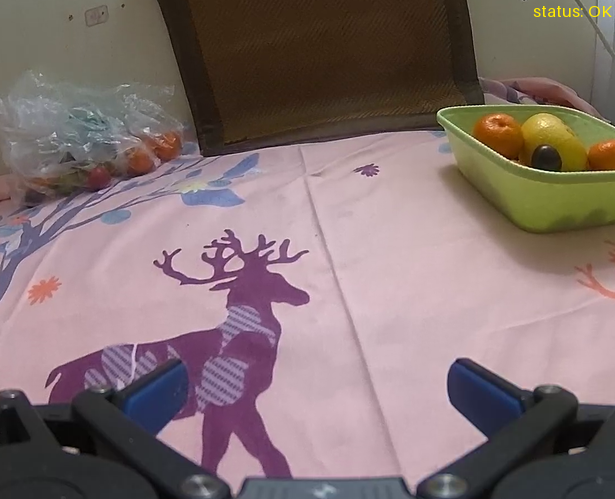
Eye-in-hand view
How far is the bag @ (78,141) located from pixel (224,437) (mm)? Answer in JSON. {"result_mm": 392}
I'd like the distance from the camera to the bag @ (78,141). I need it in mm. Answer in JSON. {"result_mm": 408}
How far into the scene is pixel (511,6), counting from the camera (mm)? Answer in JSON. {"result_mm": 459}
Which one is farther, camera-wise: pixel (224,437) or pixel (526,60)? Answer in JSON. {"result": "pixel (526,60)"}
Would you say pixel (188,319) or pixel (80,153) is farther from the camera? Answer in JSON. {"result": "pixel (80,153)"}
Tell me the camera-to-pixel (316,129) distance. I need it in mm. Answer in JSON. {"result_mm": 469}
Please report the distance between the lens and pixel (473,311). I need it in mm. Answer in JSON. {"result_mm": 202}
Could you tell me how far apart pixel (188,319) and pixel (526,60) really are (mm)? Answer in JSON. {"result_mm": 575}
